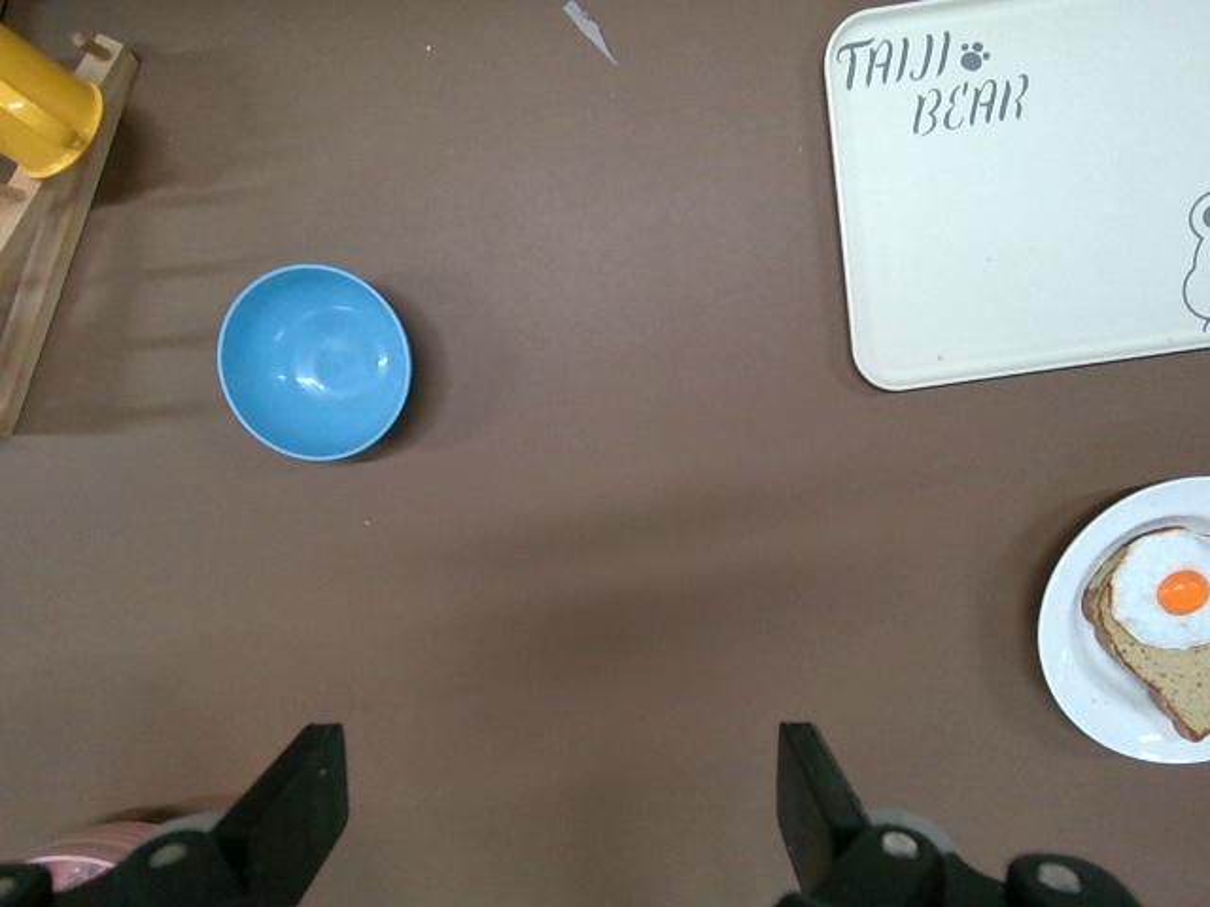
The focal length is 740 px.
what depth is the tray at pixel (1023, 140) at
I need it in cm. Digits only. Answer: 52
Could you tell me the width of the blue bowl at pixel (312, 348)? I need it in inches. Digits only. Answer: 5
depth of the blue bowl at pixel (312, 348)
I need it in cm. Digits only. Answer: 55
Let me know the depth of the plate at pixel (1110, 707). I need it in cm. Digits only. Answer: 56
